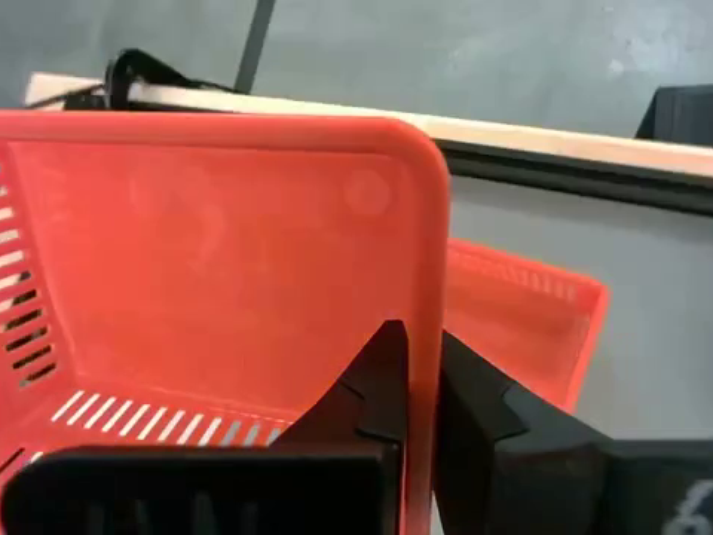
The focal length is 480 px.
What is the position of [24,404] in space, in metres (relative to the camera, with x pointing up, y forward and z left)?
(-0.050, 0.177, 0.120)

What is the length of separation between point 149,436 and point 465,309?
0.730 feet

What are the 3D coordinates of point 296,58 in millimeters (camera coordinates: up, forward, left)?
(582, 1350, 167)

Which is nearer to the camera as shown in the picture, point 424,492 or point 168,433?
point 424,492

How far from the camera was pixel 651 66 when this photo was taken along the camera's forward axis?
38.68 inches

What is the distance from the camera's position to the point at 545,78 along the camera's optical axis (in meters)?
1.064

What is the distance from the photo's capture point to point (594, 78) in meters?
1.023

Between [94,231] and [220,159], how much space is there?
56mm

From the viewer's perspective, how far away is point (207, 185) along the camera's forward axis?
14.9 centimetres

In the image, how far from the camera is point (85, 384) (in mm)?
192

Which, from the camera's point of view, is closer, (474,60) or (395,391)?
(395,391)

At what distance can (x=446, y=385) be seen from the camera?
77 millimetres

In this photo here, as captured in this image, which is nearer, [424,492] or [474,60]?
[424,492]

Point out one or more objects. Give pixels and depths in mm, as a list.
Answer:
- orange basket (183, 283): 164 mm

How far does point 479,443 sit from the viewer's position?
0.064 meters

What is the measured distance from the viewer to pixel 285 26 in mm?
1379

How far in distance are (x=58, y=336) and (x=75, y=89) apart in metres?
0.454
